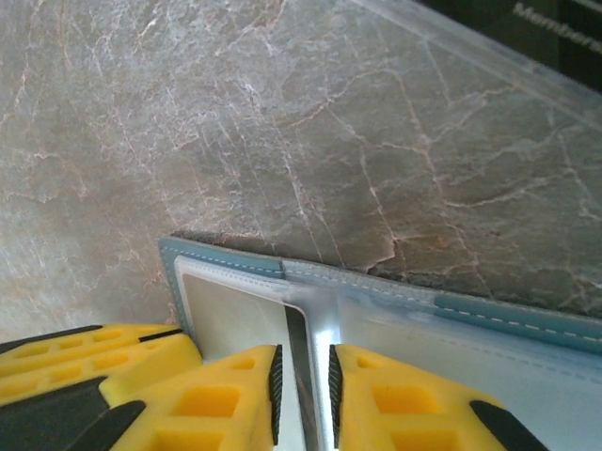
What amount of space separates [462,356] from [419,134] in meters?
0.049

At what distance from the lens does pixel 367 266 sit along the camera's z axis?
0.093 m

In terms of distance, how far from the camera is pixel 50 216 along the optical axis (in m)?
0.190

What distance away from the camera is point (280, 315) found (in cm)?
10.7

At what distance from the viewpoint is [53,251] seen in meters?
0.204

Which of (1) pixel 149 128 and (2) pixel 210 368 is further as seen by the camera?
(1) pixel 149 128

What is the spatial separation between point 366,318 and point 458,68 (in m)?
0.059

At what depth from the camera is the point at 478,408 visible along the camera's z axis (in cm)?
6.1

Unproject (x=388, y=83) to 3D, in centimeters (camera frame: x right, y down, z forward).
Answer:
(1.7, -2.8, 7.5)

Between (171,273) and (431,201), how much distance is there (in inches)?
4.12

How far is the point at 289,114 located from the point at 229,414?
0.068 meters

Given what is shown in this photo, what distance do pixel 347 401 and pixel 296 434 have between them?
6.5cm

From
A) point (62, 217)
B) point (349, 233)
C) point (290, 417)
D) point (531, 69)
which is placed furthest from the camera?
point (62, 217)

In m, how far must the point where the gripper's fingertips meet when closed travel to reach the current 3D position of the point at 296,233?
0.033

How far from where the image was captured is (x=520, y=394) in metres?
0.076

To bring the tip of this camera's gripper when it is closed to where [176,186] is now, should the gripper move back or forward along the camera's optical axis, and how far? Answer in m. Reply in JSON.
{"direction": "forward", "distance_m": 0.031}

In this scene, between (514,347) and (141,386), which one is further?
(141,386)

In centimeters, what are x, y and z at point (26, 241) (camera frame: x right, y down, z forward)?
(-16.9, 1.2, 22.2)

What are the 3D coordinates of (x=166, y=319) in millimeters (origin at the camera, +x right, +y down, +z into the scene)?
(-60, 43, 160)

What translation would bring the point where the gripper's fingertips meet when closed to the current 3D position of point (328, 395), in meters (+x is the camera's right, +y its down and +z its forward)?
(0.006, 0.014, 0.011)

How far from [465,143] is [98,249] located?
16.6 centimetres

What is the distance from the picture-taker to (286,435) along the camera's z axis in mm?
123

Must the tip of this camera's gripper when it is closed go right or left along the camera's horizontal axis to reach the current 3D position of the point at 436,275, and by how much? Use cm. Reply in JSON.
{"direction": "right", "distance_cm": 3.0}

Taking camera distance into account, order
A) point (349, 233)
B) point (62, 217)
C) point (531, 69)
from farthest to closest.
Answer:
point (62, 217)
point (349, 233)
point (531, 69)

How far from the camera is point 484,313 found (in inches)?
3.08

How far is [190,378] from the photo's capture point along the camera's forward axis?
7.2 centimetres

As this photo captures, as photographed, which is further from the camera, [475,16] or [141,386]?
[141,386]
